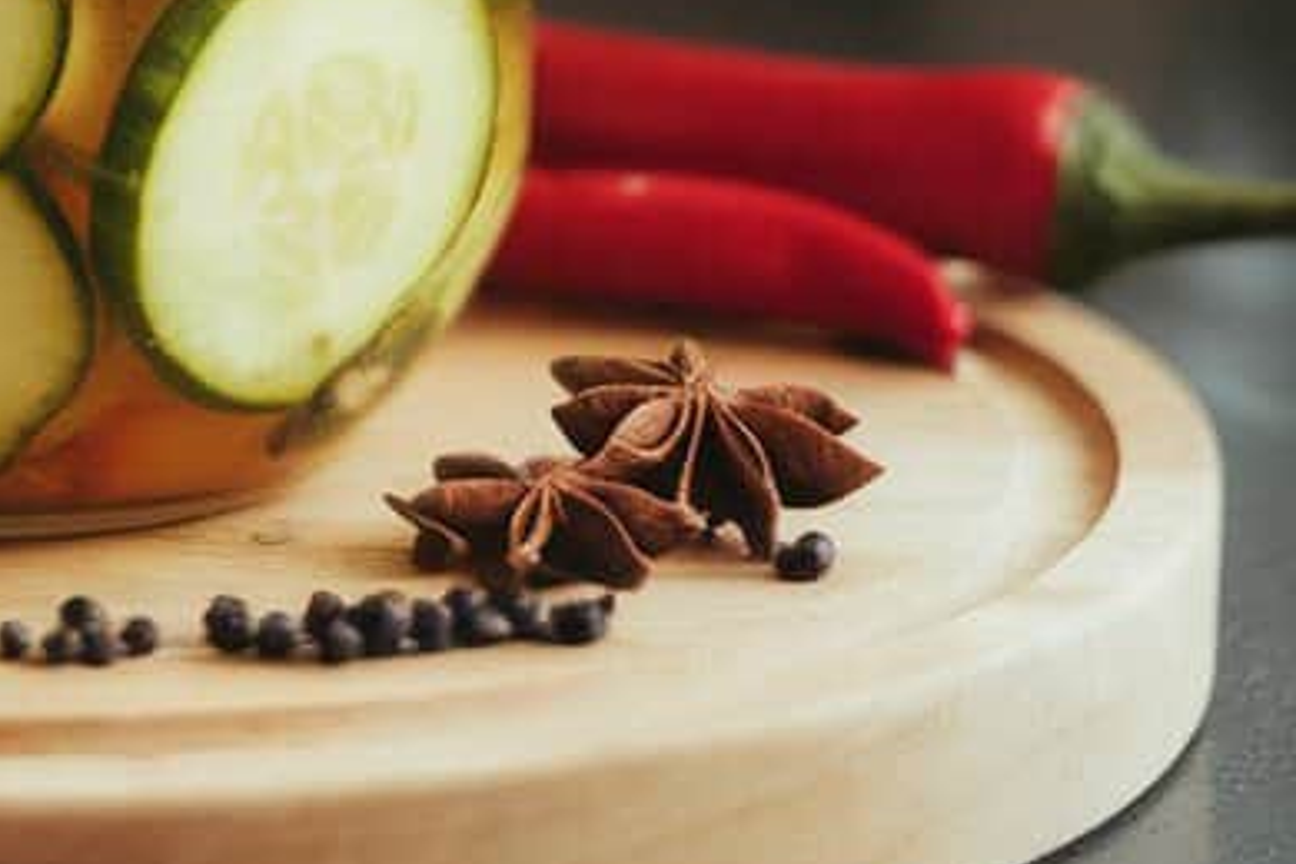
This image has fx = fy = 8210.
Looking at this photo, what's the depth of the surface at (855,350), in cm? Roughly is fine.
The camera is 67 cm from the surface at (855,350).
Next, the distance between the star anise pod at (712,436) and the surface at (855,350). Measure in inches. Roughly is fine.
That's roughly 2 in.
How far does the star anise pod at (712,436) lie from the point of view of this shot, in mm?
Its depth is about 624 mm.
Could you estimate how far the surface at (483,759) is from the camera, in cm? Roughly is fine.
57 cm.
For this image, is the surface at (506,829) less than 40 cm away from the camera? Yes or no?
No
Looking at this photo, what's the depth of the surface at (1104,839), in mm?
Somewhere near 610 mm.
